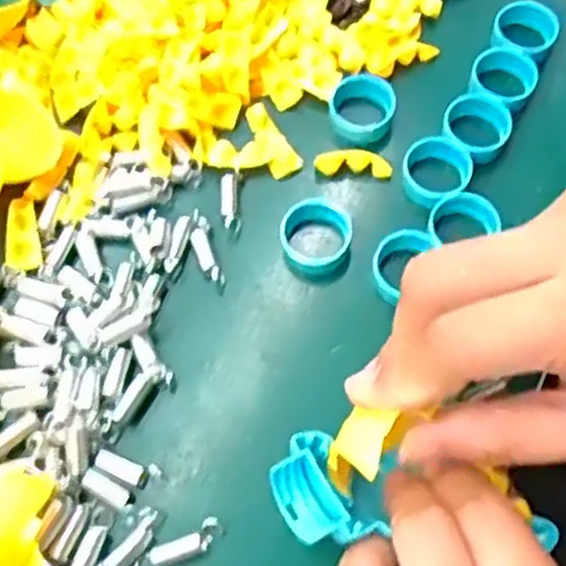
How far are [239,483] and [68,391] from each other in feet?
0.212

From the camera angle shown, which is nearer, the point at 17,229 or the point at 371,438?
the point at 371,438

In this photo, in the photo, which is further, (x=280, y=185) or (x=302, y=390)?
(x=280, y=185)

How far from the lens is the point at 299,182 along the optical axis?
0.957 ft

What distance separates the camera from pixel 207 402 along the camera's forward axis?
26.5 centimetres

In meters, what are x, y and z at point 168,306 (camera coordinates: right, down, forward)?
(-0.042, 0.009, 0.281)

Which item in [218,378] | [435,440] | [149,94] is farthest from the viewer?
[149,94]

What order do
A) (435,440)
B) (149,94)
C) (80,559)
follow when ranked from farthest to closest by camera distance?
(149,94), (80,559), (435,440)

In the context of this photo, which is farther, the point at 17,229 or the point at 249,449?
the point at 17,229

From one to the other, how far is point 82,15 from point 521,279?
207 millimetres

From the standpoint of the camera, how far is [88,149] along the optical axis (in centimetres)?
29.4

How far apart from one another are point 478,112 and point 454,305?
123 millimetres

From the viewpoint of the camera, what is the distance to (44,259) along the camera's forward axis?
281mm

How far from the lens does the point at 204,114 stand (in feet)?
0.961

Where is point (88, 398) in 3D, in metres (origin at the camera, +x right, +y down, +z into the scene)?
(-0.064, 0.038, 0.257)

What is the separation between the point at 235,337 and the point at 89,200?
0.252ft

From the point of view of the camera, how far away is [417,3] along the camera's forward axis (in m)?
0.310

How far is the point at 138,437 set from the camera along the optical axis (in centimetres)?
26.0

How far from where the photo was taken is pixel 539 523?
0.733ft

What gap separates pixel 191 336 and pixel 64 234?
6.0cm

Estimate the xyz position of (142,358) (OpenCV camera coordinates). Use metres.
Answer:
(-0.048, 0.026, 0.264)

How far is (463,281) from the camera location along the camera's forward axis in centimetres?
20.0

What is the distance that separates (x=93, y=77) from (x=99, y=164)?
0.035 m
